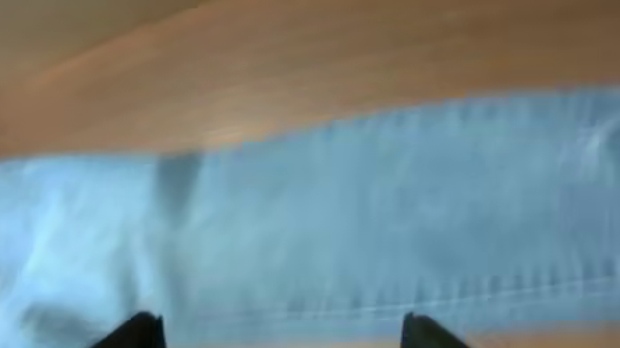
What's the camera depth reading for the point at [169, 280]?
around 414 mm
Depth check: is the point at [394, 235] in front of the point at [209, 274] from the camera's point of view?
yes
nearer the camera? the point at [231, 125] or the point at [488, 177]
the point at [488, 177]
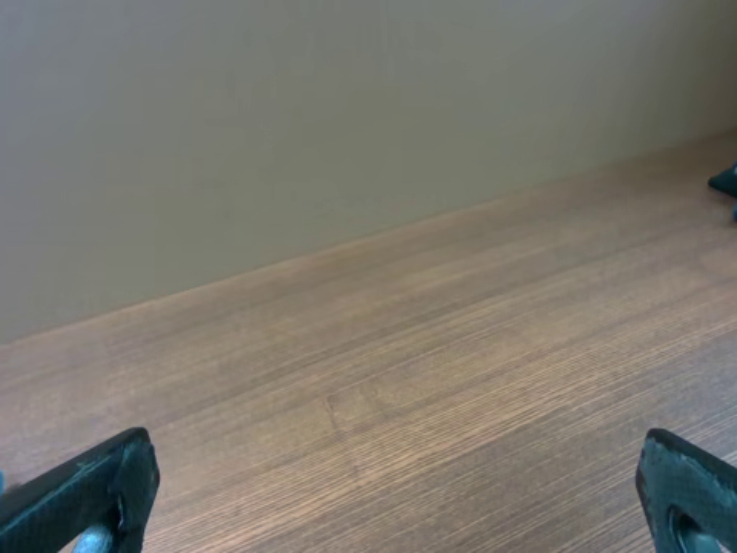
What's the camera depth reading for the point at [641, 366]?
around 356 mm
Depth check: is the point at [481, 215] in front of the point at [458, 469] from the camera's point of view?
no
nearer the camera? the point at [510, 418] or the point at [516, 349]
the point at [510, 418]
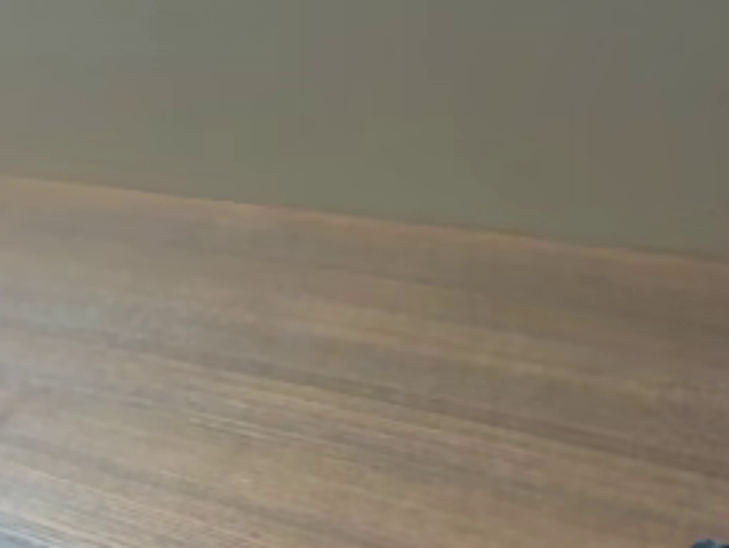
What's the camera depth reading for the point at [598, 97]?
around 589 mm
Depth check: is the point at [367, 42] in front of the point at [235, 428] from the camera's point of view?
no
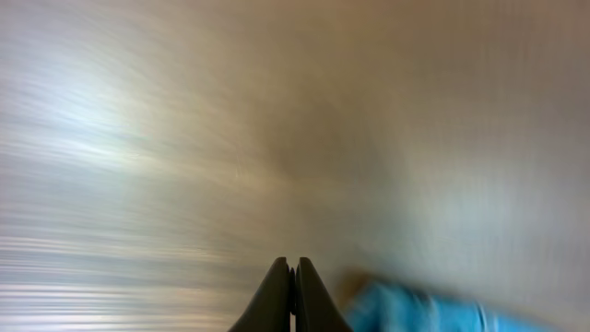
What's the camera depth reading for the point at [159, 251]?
around 153 mm
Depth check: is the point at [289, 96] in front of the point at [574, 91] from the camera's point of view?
yes
